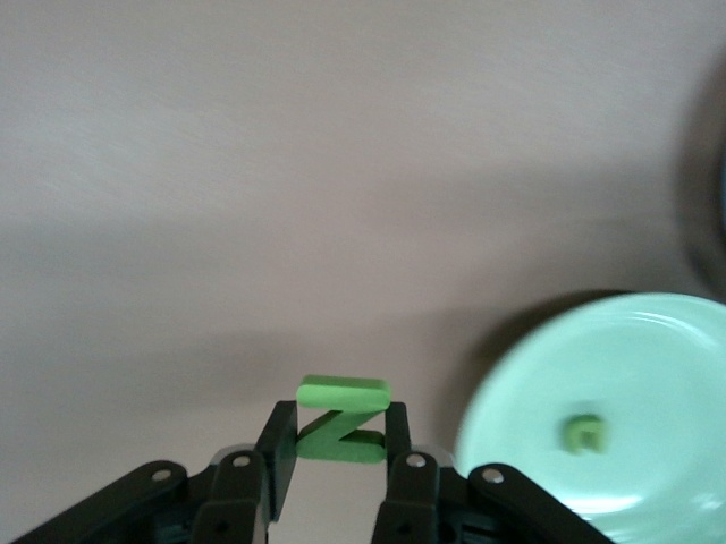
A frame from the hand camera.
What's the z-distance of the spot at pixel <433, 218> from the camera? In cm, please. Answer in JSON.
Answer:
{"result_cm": 24.5}
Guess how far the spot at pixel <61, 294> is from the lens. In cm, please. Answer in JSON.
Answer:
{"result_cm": 24.8}
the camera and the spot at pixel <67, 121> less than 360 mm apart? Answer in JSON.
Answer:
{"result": true}
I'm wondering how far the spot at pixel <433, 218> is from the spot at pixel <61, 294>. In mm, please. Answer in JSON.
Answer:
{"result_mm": 215}
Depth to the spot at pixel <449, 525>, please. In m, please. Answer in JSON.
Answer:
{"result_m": 0.107}
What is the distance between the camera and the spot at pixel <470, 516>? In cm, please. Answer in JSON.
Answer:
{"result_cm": 10.5}
